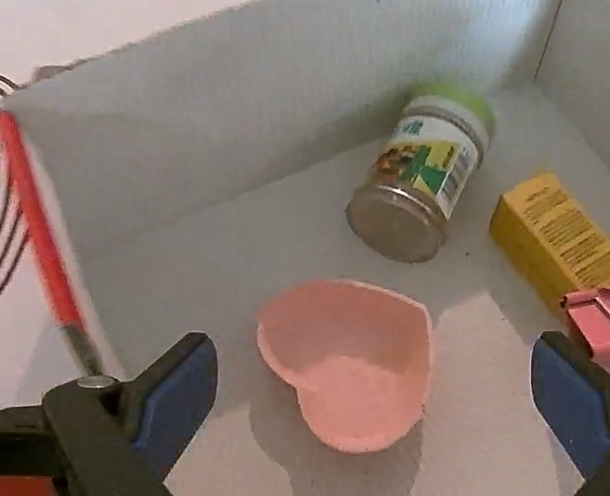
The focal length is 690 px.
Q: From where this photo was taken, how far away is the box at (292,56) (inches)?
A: 11.3
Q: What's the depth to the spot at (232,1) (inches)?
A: 16.2
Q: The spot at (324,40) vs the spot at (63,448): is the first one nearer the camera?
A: No.
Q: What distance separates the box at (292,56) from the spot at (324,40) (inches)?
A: 0.6
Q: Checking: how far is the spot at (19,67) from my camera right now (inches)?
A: 15.0
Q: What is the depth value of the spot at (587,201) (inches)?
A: 13.5
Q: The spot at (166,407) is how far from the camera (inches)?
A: 4.5
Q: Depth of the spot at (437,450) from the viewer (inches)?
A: 10.9
